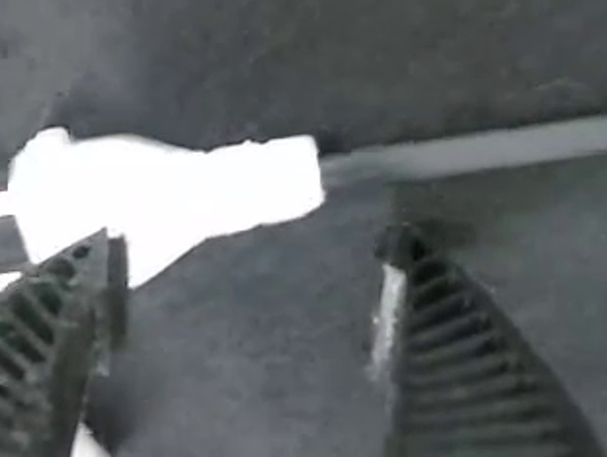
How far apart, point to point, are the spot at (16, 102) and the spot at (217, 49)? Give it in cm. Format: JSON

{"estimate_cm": 3.0}

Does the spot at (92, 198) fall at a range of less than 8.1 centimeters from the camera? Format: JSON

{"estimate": false}

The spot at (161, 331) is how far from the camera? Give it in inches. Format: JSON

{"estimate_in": 5.5}

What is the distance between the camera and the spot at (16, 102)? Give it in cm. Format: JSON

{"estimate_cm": 12.2}

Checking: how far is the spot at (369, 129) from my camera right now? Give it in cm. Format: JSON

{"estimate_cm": 12.5}

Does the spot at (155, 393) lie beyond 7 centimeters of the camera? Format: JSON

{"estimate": true}

